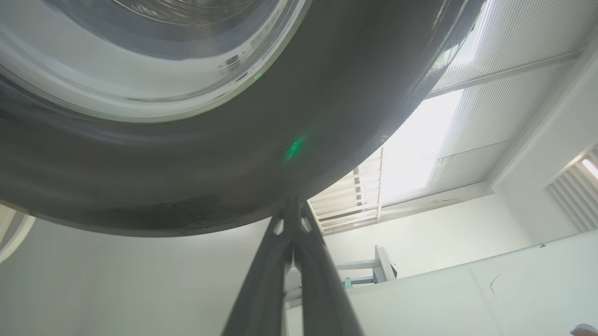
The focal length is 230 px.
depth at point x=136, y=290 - 21.0 inches
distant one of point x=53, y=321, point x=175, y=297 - Point x=175, y=297
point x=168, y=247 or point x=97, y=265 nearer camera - Point x=97, y=265
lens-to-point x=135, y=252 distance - 22.2 inches
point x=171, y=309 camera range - 24.2 inches
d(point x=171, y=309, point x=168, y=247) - 6.7 inches
